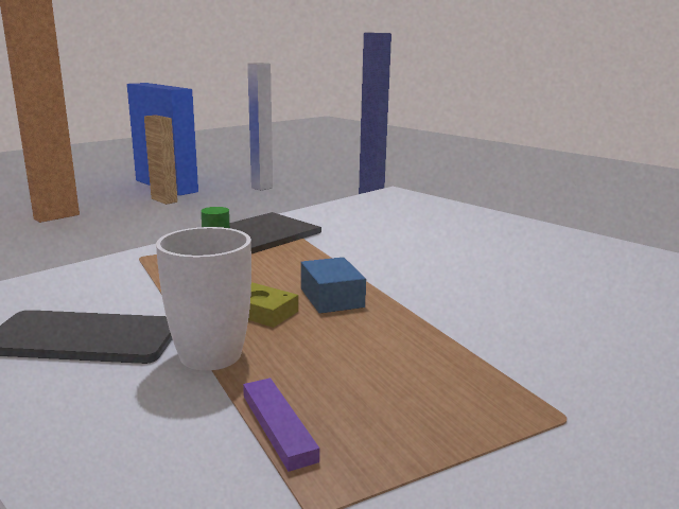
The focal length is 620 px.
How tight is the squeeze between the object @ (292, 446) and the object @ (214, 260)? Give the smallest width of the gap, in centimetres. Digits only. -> 4
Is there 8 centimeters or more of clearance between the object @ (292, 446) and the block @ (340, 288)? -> yes
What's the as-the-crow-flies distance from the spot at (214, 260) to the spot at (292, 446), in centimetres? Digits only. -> 15
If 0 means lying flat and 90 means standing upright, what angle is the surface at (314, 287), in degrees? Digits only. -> 89
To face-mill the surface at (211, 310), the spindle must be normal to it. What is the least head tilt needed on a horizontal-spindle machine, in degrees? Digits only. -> 4
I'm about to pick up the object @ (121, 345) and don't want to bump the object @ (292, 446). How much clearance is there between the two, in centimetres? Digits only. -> 10
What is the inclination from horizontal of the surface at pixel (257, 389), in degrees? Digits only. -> 0
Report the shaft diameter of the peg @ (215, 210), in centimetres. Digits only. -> 4
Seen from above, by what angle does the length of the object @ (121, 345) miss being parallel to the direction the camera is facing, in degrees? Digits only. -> 87
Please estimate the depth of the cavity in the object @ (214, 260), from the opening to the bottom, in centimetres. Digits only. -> 10
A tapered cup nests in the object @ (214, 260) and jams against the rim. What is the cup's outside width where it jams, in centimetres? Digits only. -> 7
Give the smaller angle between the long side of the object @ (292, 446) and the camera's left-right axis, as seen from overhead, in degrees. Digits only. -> 64
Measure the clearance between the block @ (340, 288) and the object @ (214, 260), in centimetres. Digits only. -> 9
